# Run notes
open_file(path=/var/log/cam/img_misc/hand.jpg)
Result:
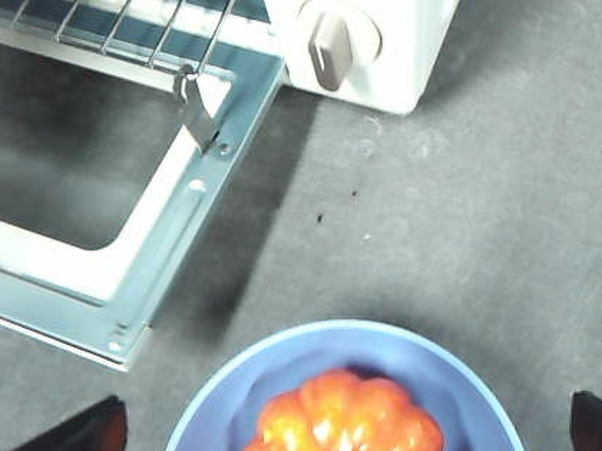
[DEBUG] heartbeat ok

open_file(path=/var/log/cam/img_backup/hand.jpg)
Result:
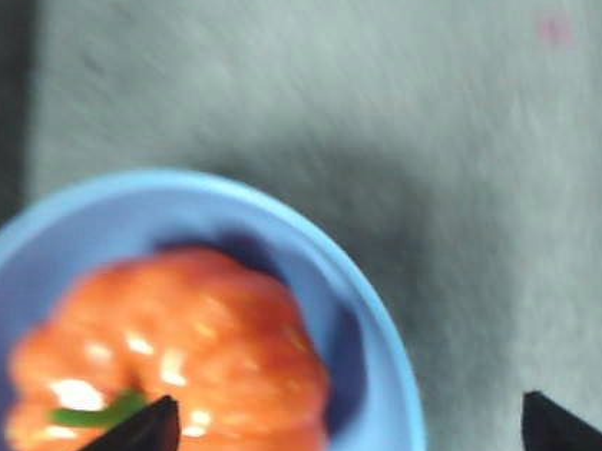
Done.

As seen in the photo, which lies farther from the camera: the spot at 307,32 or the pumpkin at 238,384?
the spot at 307,32
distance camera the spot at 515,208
18.7cm
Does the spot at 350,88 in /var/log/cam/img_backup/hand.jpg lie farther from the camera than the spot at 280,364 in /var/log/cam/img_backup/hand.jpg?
yes
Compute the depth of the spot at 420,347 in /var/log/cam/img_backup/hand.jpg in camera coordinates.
19.0cm
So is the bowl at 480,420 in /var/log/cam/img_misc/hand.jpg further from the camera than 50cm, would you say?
no
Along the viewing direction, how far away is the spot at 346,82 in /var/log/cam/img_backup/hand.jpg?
21.1cm
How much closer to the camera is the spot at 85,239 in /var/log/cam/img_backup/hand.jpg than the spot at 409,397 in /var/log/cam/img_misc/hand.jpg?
5.3cm
